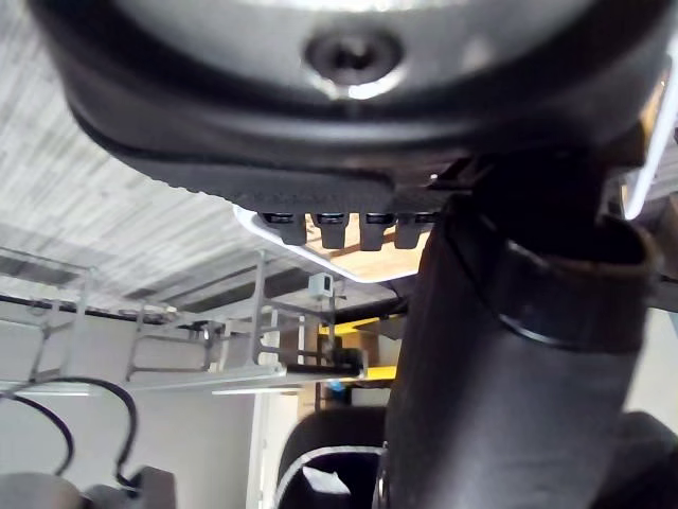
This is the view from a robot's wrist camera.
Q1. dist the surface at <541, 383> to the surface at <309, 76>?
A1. ~0.055 m

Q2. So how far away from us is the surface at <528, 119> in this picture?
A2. ~0.045 m

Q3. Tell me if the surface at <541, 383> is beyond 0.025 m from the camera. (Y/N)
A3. Y

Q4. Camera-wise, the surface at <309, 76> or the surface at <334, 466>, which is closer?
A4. The surface at <309, 76>

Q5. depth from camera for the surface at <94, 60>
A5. ~0.041 m

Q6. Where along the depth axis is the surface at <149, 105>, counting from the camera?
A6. ~0.046 m

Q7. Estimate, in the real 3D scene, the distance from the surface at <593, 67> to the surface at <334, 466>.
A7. ~0.130 m

